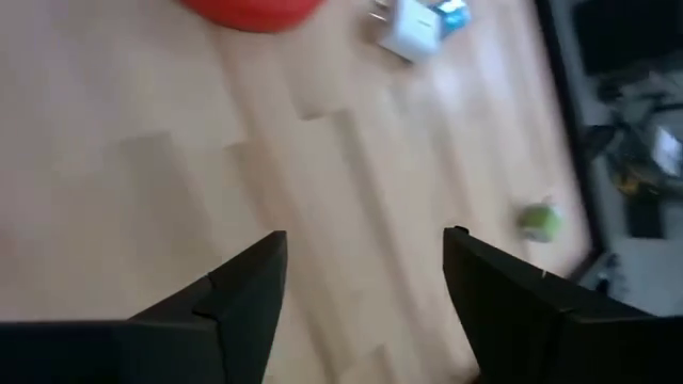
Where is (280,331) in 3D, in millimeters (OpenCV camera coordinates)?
(-41, 96, 236)

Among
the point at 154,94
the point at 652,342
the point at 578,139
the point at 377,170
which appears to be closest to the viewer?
the point at 652,342

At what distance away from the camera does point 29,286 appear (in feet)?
0.561

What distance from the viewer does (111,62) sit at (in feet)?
0.636

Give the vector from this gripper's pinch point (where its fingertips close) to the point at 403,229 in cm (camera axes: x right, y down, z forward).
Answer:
(4.4, 1.5, 18.8)

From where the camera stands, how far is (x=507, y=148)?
379 millimetres

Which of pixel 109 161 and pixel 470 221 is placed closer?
pixel 109 161

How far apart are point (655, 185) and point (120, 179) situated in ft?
11.450

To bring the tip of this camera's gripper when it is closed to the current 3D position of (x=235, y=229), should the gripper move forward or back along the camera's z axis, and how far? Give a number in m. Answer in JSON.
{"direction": "forward", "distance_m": 0.115}

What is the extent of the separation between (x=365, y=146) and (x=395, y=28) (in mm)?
94

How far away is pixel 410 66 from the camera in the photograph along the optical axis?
311 mm

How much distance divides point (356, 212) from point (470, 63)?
207 millimetres

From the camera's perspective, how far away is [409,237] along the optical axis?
0.299 m

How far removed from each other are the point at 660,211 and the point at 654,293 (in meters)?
0.617

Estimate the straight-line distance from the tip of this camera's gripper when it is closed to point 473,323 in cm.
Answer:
3.5

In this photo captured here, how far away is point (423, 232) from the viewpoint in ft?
1.010

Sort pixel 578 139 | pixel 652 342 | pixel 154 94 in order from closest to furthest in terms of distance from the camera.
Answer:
1. pixel 652 342
2. pixel 154 94
3. pixel 578 139

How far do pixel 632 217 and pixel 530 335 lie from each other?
3142 millimetres

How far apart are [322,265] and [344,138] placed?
9.8cm

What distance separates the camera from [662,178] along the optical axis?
102.38 inches

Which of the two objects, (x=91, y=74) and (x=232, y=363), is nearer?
(x=232, y=363)

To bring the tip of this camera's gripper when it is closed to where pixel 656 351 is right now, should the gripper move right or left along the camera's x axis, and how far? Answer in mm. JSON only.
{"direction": "right", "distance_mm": 29}

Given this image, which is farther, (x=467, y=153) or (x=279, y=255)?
(x=467, y=153)

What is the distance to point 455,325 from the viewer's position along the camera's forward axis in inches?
12.68

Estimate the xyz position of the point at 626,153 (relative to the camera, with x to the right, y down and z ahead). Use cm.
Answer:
(207.3, -26.7, 248.6)

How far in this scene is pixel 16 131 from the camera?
17.2cm

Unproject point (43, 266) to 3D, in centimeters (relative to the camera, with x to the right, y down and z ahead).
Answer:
(-15.0, 3.9, 17.4)
